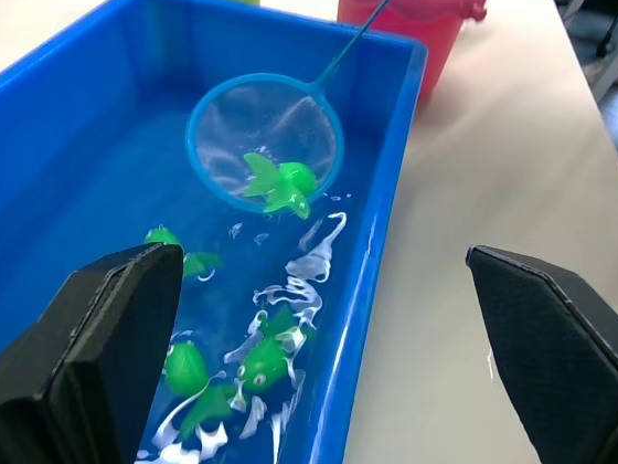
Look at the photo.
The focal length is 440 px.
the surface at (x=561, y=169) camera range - 12.1 in.
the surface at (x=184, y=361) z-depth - 6.4 in.
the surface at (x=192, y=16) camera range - 10.4 in.
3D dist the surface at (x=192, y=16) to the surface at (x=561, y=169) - 10.7 in.
